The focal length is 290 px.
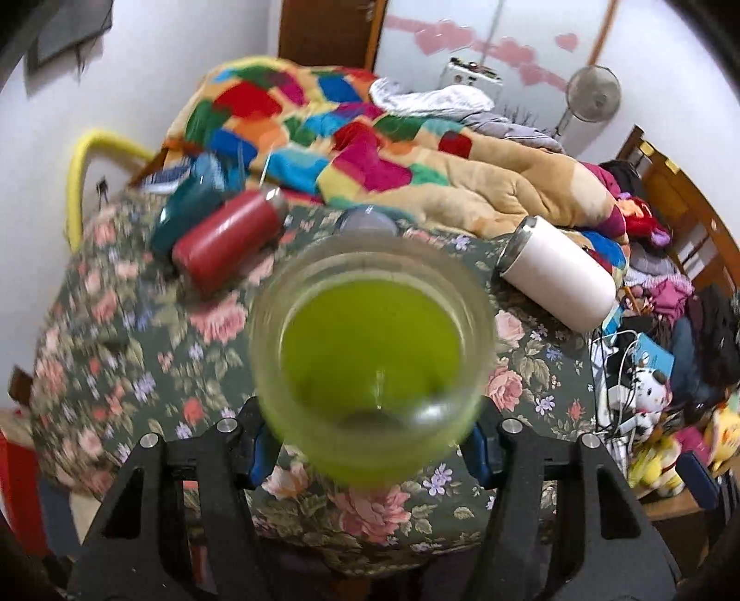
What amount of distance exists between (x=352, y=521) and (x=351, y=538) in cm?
1.6

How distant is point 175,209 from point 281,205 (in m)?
0.115

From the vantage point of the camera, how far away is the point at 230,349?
0.229m

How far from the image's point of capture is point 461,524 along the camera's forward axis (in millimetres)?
174

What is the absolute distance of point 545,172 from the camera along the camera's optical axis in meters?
0.531

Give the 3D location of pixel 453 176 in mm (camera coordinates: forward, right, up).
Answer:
(572, 183, 269)

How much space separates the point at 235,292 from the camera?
258 mm

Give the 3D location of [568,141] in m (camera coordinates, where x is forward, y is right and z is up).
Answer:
(1.504, 1.482, 1.172)

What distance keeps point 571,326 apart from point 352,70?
1.062m

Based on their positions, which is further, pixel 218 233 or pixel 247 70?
pixel 247 70

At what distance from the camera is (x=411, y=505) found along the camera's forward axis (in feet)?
0.594

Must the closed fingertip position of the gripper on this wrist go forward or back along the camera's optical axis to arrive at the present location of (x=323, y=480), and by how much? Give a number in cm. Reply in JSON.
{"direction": "forward", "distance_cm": 5.4}

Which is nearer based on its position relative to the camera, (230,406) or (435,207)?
(230,406)

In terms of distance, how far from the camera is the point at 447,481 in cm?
19.4

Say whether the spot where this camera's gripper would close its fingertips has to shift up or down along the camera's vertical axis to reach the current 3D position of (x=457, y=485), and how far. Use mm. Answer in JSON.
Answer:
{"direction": "down", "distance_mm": 123}

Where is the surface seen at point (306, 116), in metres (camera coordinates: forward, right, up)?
(0.643, -0.174, 0.492)

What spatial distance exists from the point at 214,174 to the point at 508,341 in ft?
1.880

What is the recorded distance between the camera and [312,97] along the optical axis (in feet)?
2.221

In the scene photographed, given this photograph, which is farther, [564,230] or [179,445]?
[564,230]

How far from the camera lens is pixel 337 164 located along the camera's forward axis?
48.8cm

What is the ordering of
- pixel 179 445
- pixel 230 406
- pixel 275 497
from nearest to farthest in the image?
pixel 179 445
pixel 275 497
pixel 230 406

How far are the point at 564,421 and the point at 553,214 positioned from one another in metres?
0.501

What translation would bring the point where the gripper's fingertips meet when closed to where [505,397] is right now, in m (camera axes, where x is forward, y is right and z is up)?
(0.108, 0.128, -0.060)

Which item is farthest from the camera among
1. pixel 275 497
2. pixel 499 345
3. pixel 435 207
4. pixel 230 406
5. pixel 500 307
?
pixel 435 207

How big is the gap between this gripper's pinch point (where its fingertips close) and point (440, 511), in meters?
0.159

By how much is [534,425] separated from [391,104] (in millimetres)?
900

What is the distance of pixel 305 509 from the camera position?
169 millimetres
